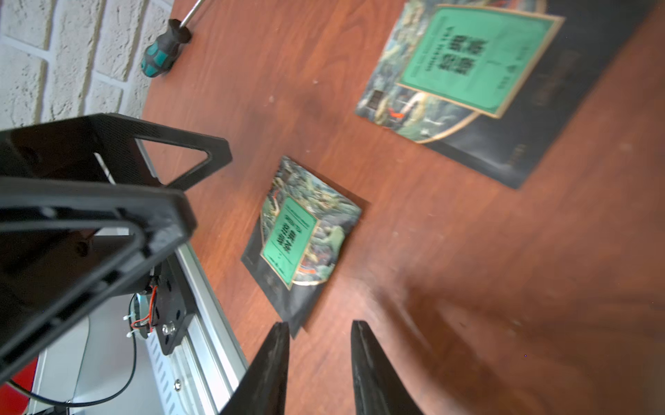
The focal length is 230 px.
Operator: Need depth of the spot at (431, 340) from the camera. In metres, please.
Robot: Approx. 0.107 metres.
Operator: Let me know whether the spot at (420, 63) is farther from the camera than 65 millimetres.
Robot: Yes.
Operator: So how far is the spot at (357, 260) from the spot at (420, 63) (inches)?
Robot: Approx. 4.0 inches.
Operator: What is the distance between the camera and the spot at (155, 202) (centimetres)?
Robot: Approx. 7.6 centimetres.
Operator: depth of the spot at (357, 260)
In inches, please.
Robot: Approx. 5.2 inches.
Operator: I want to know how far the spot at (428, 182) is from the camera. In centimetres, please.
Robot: Approx. 11.3 centimetres.
